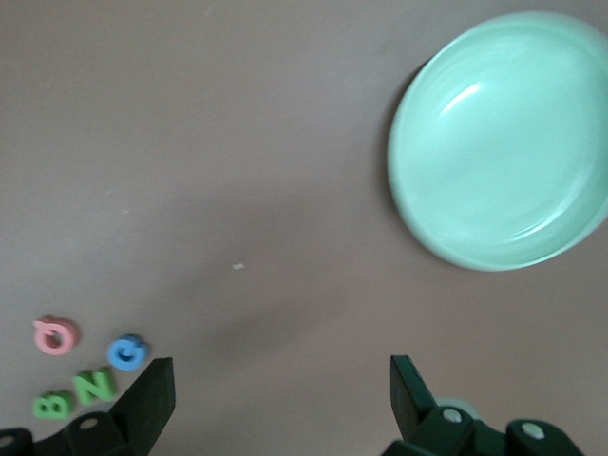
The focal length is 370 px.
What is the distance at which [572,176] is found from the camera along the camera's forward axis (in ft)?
1.038

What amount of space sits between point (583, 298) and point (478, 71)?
0.773ft

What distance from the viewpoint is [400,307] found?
0.343 m

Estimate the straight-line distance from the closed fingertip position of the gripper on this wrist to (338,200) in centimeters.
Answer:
18.3

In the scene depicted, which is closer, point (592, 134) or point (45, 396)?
point (592, 134)

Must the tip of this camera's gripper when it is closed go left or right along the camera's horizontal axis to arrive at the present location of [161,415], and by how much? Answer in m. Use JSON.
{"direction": "left", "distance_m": 0.043}

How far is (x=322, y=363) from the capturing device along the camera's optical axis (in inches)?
13.89

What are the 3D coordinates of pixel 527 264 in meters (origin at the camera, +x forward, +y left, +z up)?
(0.313, -0.190, -0.030)

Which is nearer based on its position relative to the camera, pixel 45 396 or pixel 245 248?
pixel 245 248

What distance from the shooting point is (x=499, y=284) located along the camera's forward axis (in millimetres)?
341

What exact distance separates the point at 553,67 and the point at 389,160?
149mm

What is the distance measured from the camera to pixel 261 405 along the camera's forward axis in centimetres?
36.1

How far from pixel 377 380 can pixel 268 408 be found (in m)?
0.111

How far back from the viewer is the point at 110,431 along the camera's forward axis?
0.327 feet

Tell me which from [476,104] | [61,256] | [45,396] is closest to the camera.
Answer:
[476,104]

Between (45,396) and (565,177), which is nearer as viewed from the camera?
(565,177)

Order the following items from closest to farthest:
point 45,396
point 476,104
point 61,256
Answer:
point 476,104 → point 61,256 → point 45,396

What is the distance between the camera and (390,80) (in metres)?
0.301

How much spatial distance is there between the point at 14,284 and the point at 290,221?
256 millimetres

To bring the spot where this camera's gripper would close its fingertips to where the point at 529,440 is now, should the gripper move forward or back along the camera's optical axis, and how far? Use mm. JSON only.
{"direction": "back", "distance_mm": 73}

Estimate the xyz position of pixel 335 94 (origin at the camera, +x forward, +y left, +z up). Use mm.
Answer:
(303, -24, 111)

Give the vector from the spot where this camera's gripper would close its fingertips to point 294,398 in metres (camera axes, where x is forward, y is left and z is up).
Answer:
(0.196, 0.000, -0.106)

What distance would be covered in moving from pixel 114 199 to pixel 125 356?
0.487 ft

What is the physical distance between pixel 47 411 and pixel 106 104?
0.294 m

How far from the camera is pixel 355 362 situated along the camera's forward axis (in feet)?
1.160

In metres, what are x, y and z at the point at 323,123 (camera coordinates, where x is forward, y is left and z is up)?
(0.307, -0.014, 0.089)

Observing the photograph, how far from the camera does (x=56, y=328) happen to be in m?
0.331
